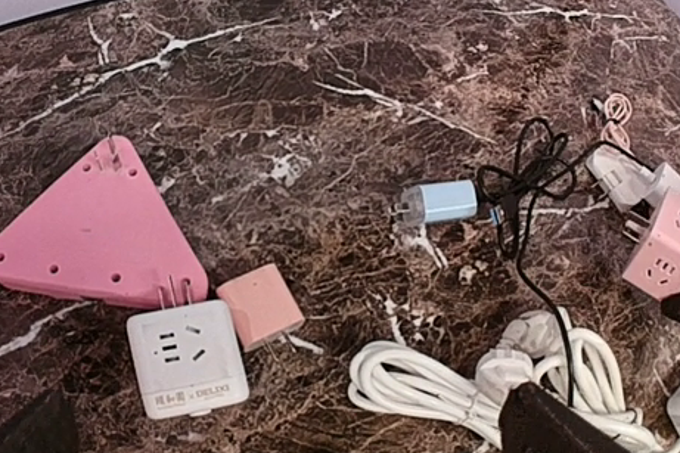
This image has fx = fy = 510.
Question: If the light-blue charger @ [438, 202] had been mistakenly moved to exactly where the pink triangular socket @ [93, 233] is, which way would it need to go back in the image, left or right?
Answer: right

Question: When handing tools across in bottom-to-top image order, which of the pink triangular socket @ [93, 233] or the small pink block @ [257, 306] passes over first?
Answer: the small pink block

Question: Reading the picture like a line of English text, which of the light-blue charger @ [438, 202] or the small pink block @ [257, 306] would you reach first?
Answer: the small pink block

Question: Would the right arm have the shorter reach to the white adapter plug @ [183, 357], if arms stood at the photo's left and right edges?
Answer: no

